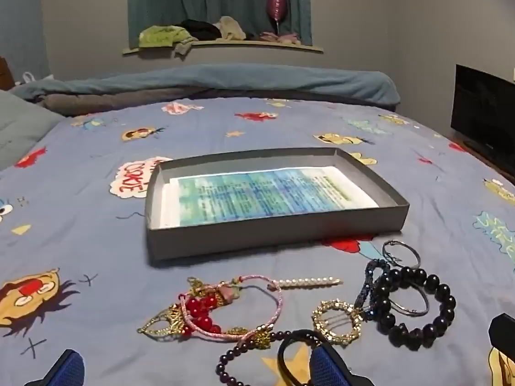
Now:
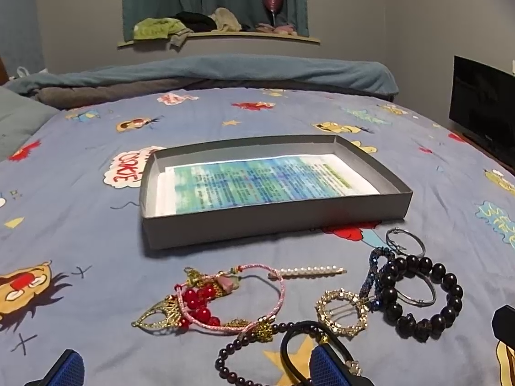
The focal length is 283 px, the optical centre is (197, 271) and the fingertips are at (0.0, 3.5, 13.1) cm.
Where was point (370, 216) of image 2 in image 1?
[368, 228]
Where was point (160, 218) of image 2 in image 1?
[165, 229]
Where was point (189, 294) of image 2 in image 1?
[192, 303]
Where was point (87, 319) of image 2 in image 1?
[93, 325]
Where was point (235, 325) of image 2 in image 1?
[235, 333]
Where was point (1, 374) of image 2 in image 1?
[9, 376]
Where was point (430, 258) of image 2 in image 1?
[425, 269]
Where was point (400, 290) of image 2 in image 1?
[394, 301]
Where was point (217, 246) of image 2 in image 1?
[219, 257]
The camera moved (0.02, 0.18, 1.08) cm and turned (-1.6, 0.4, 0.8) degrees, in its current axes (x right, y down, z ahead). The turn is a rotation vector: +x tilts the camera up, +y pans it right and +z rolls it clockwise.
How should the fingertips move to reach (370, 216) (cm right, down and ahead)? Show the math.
Same point in image 1: (368, 228)
Lens distortion: too large to triangulate
Depth: about 25.3 cm
Right of the camera: about 18.3 cm
Down from the camera: about -5.8 cm
From the fingertips = (right, down, depth) - fingertips = (18.3, -5.8, 25.3) - (0.0, 3.5, 13.1) = (18.3, -9.3, 12.2) cm
Would the fingertips close on that exact spot? no
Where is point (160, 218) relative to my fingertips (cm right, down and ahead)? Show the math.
Same point in image 1: (165, 229)
Lens distortion: small
With the camera's turn undone = (165, 229) rotated by (1.6, -0.4, -0.8) degrees = (162, 221)
Parallax in y = 221 - 218 = 3 px, too small to triangulate
Depth: about 23.8 cm
Right of the camera = (x - centre x) * depth / focal length = (160 - 197) * 23.8 / 283 = -3.1 cm
Down from the camera = (y - centre y) * depth / focal length = (218 - 271) * 23.8 / 283 = -4.5 cm
From the fingertips = (right, down, depth) - fingertips = (-3.1, -4.5, 23.8) - (0.0, 3.5, 13.1) = (-3.1, -8.0, 10.7) cm
Would the fingertips close on that exact spot? no
